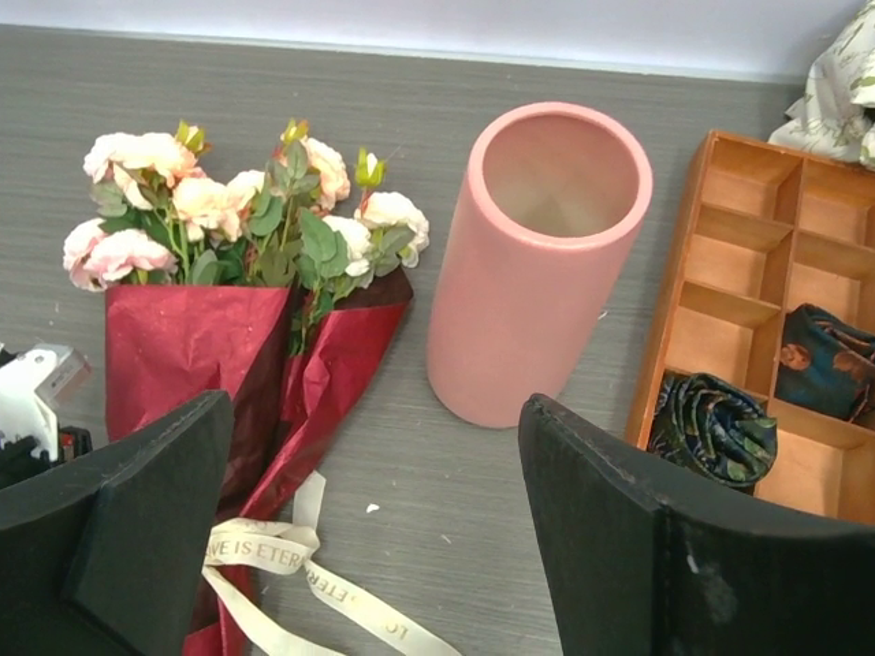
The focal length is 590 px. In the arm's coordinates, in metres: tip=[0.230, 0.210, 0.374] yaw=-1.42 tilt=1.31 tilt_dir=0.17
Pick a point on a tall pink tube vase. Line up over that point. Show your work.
Tall pink tube vase: at (557, 183)
Spot straight below the gripper: (413, 546)
Offset right in the picture ≈ 0.092 m
Offset up in the picture ≈ 0.174 m
Picture right, in the arm's axes = (cos(yaw), sin(yaw)) = (cos(-1.42), sin(-1.42)) = (0.150, -0.989)
Picture up, in the arm's axes = (-sin(yaw), cos(yaw)) = (0.989, 0.150)
Move = offset right × picture right + offset up × picture up = 0.092 × (0.150, -0.989) + 0.174 × (0.989, 0.150) = (0.186, -0.065) m
Goal = tip + move = (0.230, 0.210) + (0.186, -0.065) = (0.416, 0.145) m
Length of the move = √(0.186² + (-0.065)²) = 0.197 m
Lined up already (within 0.02 m)? 0.197 ≥ 0.02, so no
